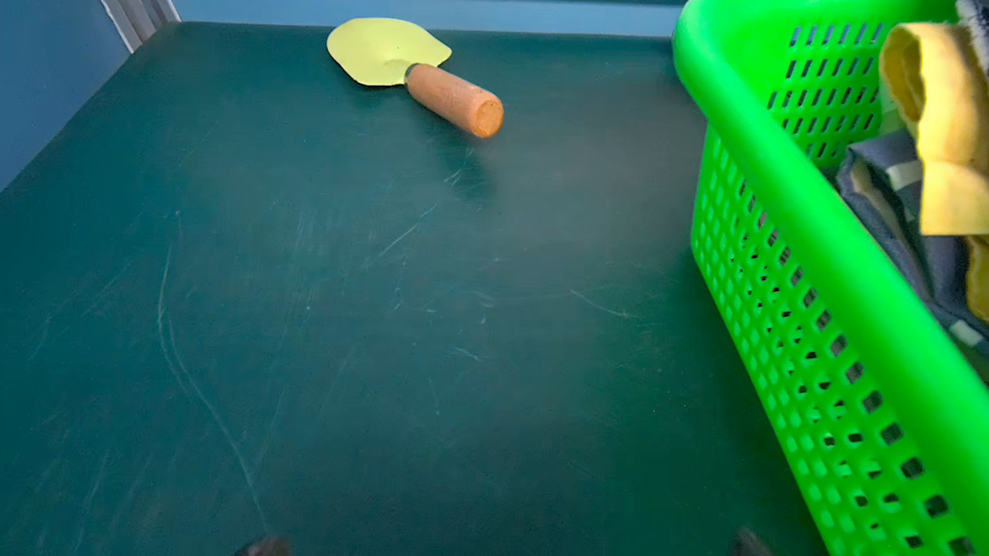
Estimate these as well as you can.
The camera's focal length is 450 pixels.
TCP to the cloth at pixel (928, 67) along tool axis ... 11.1 centimeters
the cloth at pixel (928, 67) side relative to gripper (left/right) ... right
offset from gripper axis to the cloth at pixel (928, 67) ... 14.9 centimeters right and 7.3 centimeters up
